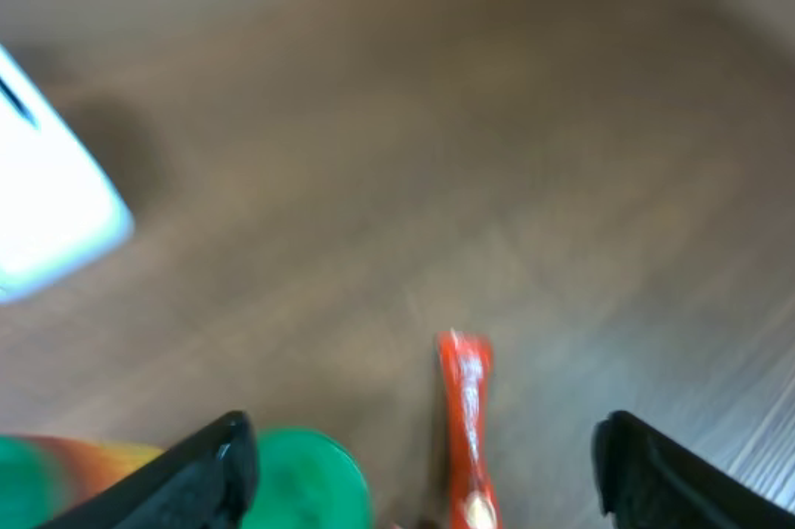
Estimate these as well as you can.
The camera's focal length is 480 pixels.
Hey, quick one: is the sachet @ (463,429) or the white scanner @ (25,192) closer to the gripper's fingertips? sachet
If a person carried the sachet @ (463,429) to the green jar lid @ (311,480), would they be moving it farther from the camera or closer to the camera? closer
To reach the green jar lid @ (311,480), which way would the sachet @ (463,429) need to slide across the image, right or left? left
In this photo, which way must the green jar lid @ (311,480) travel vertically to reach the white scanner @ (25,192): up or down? up
